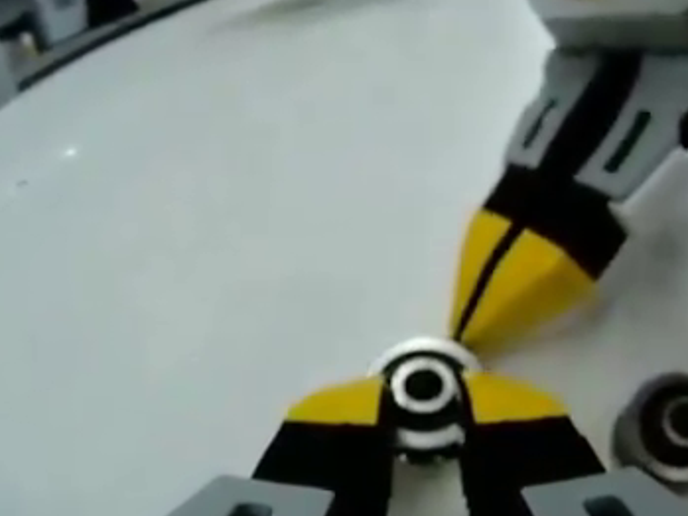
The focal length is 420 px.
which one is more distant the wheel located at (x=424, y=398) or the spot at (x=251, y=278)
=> The spot at (x=251, y=278)
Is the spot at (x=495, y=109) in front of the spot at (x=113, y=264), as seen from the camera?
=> No
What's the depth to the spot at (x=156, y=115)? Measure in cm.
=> Approximately 38.8 cm
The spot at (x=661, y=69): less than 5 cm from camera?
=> No
